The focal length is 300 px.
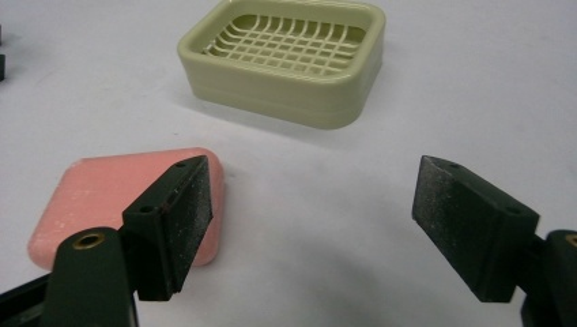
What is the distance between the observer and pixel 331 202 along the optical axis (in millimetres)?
147

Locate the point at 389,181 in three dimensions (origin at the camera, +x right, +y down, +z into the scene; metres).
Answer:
(0.052, 0.009, 0.150)

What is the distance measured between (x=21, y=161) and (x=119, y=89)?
7.9 centimetres

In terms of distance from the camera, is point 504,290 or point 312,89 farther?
point 312,89

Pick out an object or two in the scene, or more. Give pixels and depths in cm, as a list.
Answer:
- soap bar [102, 198]: 13.0 cm
- soap dish [289, 57]: 19.7 cm

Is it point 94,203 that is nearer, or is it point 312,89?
point 94,203

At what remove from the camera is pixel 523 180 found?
0.463 ft

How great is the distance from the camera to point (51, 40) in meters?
0.289

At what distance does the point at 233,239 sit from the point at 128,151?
0.096 meters

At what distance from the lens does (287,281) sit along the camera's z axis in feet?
0.419

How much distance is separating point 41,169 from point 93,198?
3.55 inches

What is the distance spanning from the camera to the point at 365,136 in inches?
6.64

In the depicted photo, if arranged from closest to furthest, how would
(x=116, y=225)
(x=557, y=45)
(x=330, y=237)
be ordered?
1. (x=116, y=225)
2. (x=330, y=237)
3. (x=557, y=45)

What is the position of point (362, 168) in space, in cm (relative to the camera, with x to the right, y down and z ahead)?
(3.9, 0.3, 15.7)

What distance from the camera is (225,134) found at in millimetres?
184

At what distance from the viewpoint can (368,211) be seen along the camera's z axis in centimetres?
14.2

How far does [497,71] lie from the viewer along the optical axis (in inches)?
7.32

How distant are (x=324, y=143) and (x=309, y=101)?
25mm
